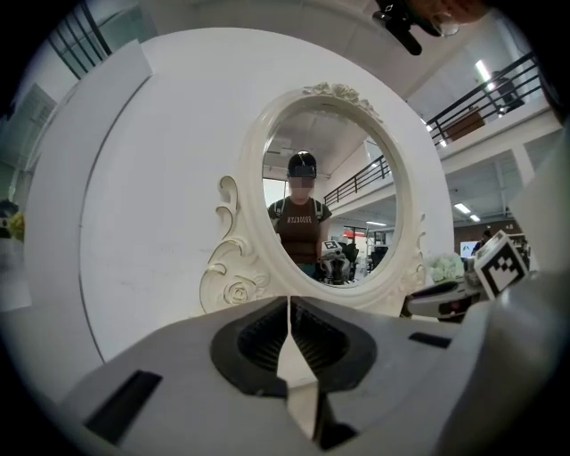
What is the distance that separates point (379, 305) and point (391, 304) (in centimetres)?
5.0

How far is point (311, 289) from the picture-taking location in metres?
0.249

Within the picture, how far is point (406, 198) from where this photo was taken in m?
0.349

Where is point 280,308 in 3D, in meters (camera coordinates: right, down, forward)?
(-0.005, 0.060, 0.092)

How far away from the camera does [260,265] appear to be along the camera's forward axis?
0.823 ft

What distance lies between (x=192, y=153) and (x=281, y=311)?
0.421 m

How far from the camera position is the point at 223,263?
0.241 m

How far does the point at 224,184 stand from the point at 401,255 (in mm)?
488

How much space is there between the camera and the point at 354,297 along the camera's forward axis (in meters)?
0.264

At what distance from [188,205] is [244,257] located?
0.201m

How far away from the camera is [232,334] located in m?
0.051

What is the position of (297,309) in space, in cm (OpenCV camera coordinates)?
(0.8, 6.2, 9.4)

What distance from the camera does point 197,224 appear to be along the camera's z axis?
28.6cm

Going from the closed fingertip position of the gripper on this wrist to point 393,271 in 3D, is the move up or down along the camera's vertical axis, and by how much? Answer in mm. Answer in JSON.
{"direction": "down", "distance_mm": 62}

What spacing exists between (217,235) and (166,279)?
0.601 feet

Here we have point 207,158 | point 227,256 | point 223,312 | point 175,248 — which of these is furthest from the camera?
point 207,158

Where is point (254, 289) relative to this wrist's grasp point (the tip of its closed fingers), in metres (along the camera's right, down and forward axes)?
(-0.069, 0.063, 0.128)

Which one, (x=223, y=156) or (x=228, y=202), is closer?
(x=228, y=202)

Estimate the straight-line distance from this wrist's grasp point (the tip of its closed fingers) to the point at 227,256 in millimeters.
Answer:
180

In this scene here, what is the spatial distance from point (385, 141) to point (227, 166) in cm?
53.1

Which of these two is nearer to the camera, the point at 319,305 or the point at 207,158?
the point at 319,305

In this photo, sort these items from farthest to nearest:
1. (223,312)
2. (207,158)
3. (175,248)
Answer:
(207,158) → (175,248) → (223,312)

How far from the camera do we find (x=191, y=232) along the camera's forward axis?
0.926 ft

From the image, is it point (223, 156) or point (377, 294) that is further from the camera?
point (223, 156)

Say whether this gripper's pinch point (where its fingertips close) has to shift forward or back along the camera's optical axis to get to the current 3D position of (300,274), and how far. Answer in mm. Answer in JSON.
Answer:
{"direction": "forward", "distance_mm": 140}

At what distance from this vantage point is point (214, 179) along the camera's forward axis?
30.2 cm

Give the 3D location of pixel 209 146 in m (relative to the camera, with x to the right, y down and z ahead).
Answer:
(-0.210, -0.226, 0.305)
